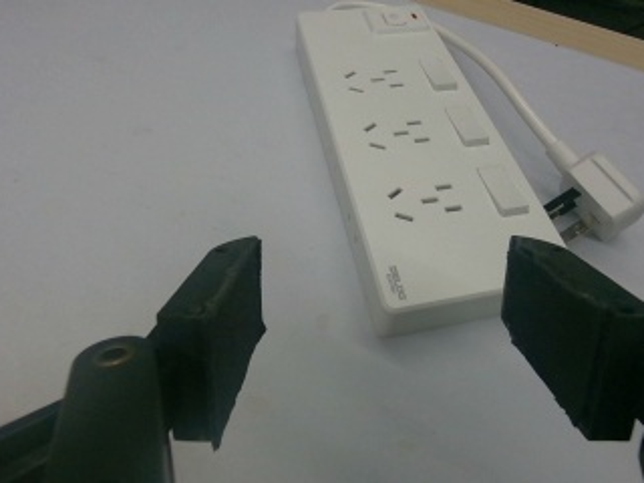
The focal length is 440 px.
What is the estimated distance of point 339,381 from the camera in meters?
0.174

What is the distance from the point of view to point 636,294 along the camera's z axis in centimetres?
19.7

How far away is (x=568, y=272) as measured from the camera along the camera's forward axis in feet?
0.260

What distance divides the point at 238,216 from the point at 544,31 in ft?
1.022

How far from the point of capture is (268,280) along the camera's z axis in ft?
0.652

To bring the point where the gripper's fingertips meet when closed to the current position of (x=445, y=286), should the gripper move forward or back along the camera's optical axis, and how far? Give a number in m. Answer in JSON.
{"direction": "forward", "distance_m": 0.059}

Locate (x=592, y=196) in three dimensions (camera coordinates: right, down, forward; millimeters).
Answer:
(123, -21, 192)

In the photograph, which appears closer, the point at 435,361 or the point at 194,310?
the point at 194,310

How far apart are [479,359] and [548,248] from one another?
4.10 inches

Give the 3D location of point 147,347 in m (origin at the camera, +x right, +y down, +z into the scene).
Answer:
(-0.027, 0.016, 0.069)

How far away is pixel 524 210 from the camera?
0.190 m

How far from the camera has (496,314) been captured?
0.188 metres

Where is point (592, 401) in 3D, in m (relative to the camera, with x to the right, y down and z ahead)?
(0.045, 0.027, 0.070)

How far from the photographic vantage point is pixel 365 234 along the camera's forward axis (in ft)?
0.606

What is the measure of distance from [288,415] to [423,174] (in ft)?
0.395

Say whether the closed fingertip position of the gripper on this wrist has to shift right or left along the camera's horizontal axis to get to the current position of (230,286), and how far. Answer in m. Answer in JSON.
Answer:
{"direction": "left", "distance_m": 0.031}

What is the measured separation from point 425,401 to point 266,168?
0.142m

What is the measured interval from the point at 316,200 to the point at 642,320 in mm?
173

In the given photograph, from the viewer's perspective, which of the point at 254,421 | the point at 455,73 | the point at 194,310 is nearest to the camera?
the point at 194,310

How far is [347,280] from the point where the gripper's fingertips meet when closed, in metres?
0.089

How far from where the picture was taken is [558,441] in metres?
0.161

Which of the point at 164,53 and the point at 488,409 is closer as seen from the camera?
the point at 488,409

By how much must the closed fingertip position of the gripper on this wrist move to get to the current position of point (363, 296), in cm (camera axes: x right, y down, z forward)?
(0.4, 1.8, 8.3)

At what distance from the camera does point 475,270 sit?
0.574 feet

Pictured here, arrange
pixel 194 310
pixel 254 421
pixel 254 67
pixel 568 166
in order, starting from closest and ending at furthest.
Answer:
pixel 194 310 < pixel 254 421 < pixel 568 166 < pixel 254 67

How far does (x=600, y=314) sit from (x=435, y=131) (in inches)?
6.55

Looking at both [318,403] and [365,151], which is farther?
[365,151]
